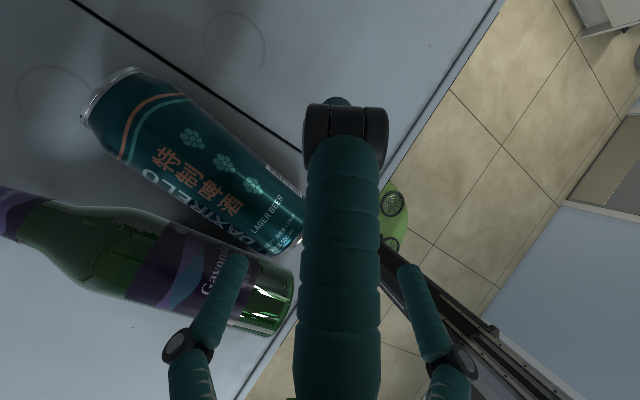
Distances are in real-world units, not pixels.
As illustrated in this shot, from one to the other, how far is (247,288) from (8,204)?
16.5 cm

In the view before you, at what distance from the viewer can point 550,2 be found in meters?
1.465

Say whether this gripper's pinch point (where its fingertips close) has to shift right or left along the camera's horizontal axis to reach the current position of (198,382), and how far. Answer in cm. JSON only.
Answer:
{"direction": "left", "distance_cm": 4.6}

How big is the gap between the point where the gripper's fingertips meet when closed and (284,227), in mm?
73

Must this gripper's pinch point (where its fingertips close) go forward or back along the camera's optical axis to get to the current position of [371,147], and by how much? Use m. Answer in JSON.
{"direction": "back", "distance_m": 0.085}

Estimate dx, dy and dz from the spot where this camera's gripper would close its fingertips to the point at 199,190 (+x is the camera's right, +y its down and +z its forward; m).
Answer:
(-0.087, -0.021, 0.041)

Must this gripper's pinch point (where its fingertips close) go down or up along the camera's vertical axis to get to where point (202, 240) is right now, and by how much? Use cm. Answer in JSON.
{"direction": "down", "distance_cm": 2.0}

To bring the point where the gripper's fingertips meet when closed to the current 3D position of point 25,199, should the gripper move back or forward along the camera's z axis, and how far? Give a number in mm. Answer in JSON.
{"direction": "forward", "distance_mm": 36}

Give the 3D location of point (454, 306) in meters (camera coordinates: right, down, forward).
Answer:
(0.414, 0.328, 0.759)

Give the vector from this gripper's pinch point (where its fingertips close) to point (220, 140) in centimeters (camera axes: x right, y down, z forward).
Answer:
(-7.5, -5.6, 4.6)

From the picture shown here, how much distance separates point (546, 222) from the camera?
198.5cm

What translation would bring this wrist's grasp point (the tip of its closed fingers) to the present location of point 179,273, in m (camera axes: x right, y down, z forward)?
(-0.108, 0.041, 0.053)

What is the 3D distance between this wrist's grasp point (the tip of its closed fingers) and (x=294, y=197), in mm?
81

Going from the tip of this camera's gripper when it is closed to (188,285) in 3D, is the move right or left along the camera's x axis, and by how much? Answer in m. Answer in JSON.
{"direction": "left", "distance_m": 0.102}

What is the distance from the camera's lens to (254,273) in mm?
214

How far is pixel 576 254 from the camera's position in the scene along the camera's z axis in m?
1.764

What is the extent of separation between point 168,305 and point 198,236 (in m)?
0.055

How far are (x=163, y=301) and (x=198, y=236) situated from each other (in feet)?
0.174

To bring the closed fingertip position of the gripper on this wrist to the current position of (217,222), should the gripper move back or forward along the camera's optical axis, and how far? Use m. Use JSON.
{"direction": "forward", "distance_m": 0.061}

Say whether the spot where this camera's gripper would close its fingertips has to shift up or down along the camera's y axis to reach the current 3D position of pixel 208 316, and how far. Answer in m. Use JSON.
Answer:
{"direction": "down", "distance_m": 0.038}
